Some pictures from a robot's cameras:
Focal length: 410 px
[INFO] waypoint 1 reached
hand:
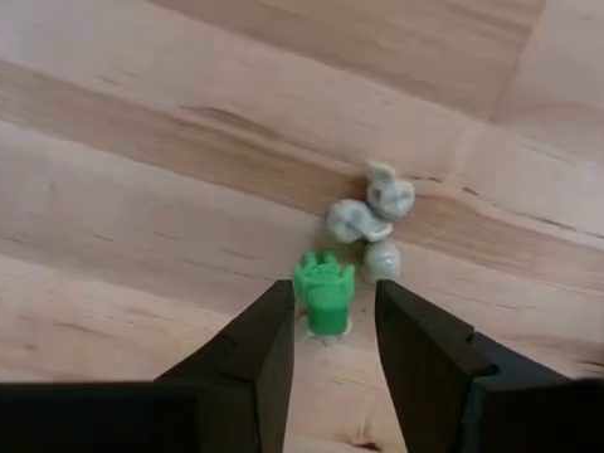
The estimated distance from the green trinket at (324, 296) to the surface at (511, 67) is 86 millimeters.
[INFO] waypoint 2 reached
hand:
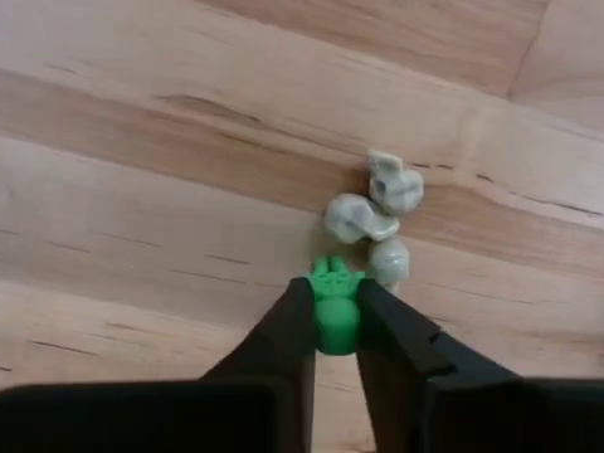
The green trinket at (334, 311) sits 94 millimeters from the camera.
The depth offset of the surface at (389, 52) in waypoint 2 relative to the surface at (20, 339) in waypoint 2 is -25 millimeters.
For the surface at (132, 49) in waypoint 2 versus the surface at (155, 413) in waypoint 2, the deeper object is the surface at (132, 49) in waypoint 2.
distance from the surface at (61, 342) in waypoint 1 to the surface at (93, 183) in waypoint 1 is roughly 61 millimeters
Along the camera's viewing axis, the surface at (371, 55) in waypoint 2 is 101 millimeters out.
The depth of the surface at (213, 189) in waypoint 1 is 127 millimeters.
